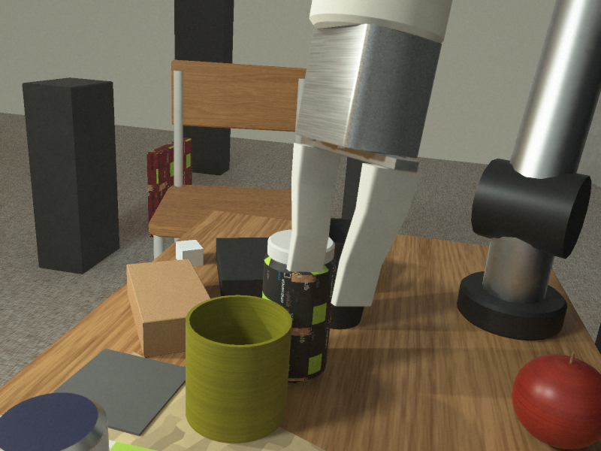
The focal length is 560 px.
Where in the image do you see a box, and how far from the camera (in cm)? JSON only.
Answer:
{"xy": [163, 303], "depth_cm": 58.7}

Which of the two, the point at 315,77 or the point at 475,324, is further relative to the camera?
the point at 475,324

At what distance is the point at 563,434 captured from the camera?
44.6cm

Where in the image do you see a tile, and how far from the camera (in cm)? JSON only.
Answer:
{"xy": [127, 388], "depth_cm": 50.4}

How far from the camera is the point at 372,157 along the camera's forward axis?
28.5 centimetres

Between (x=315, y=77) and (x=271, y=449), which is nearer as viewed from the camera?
(x=315, y=77)

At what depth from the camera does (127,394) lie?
0.496m

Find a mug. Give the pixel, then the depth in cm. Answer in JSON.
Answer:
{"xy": [237, 375], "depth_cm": 43.0}

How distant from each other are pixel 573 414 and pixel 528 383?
0.130ft

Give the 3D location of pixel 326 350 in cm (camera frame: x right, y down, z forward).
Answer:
(2.5, 12.1, 54.4)

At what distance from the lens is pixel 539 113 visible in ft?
2.040

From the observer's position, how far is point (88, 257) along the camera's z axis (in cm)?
223.3

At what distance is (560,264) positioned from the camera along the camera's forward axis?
2.658m

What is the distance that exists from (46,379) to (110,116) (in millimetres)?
1913

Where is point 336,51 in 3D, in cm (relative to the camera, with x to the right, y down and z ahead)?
(1.8, -9.0, 29.2)

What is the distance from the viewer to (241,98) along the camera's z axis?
1.748 m

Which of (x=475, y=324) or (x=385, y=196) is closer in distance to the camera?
(x=385, y=196)

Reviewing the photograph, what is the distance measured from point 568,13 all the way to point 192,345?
1.716 feet

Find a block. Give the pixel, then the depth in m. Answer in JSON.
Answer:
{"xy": [190, 252], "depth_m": 0.768}

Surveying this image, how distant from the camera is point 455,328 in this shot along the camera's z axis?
0.660m

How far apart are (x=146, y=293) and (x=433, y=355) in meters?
0.314
